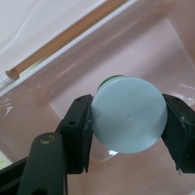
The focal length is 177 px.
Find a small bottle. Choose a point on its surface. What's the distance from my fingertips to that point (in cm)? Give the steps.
Where the fingertips would meet: pixel (124, 109), depth ≈ 11.4 cm
Small bottle: pixel (130, 114), depth ≈ 8.4 cm
Ahead = object depth − fingertip depth = 8.4 − 11.4 = -3.0 cm
Right of the fingertips ≈ 0.0 cm
Down from the fingertips ≈ 0.0 cm
Straight-line distance = √(ahead² + right² + down²) = √((-3.0)² + 0.0² + 0.0²) = 3.0 cm
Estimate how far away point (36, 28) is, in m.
0.137
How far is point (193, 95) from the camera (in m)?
0.264
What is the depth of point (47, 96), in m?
0.250
